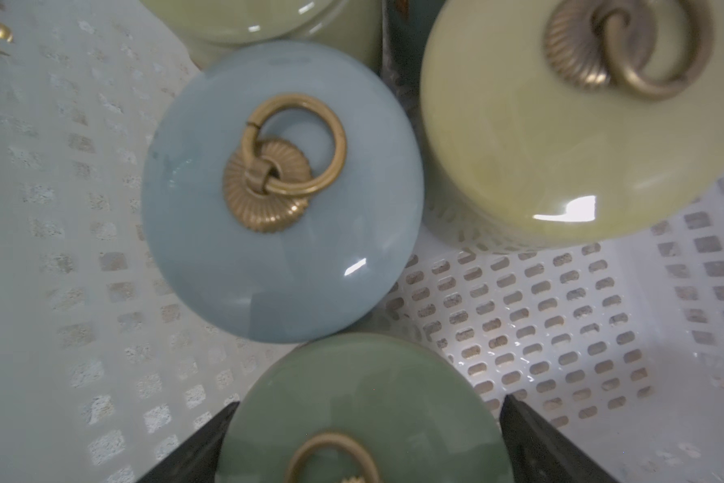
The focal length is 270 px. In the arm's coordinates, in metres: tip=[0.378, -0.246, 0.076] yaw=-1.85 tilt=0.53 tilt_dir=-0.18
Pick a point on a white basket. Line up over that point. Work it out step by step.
White basket: at (634, 344)
Where the gripper would land: (380, 407)
Offset right in the image ≈ 0.132 m
Offset up in the image ≈ 0.009 m
Image right, in the arm's axes = (cos(yaw), sin(yaw)) = (cos(-1.85), sin(-1.85)) = (-0.276, -0.961)
Image up, in the arm's axes = (-sin(yaw), cos(yaw)) = (0.961, -0.276)
Move = offset right × image right + offset up × image up = 0.132 × (-0.276, -0.961) + 0.009 × (0.961, -0.276) = (-0.028, -0.129) m
Target = tip + move = (0.378, -0.246) + (-0.028, -0.129) = (0.350, -0.375) m
Length of the move = √((-0.028)² + (-0.129)²) = 0.132 m
Lined up before the move (within 0.02 m)? 0.132 ≥ 0.02, so no
